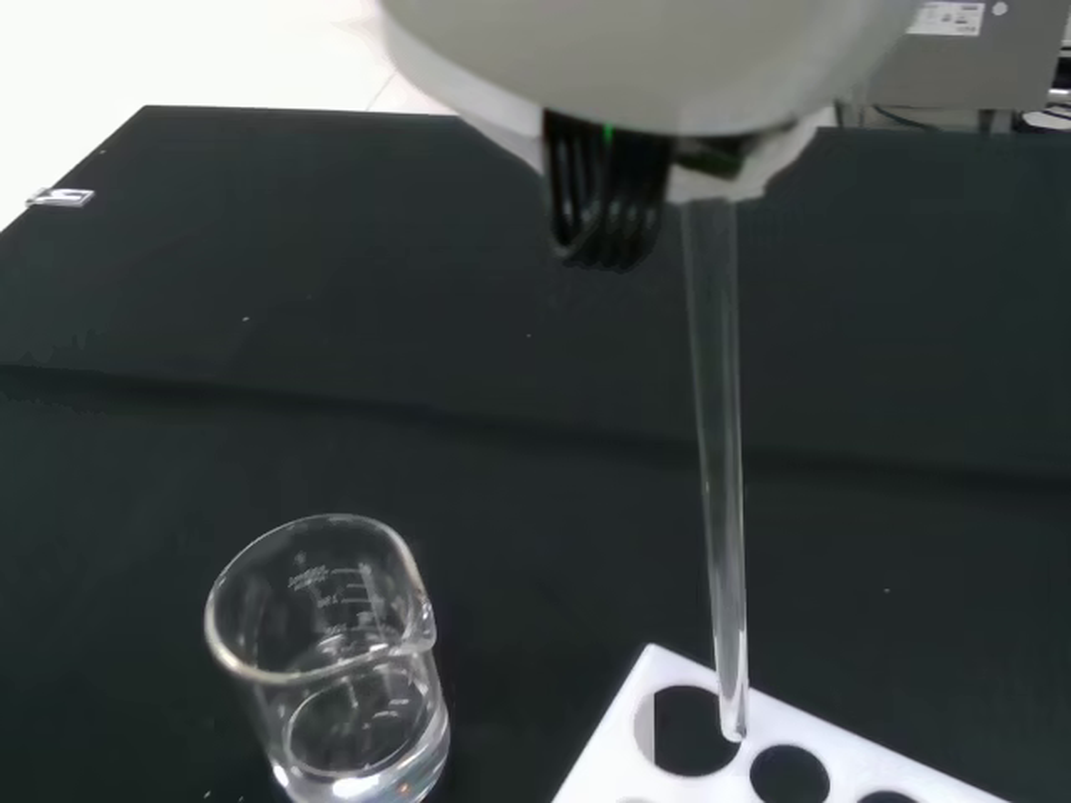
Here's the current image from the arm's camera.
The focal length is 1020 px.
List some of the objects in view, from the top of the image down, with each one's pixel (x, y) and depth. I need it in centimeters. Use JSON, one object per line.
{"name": "gray metal box", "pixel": [979, 54], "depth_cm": 201.2}
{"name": "clear glass beaker", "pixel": [323, 624], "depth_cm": 38.4}

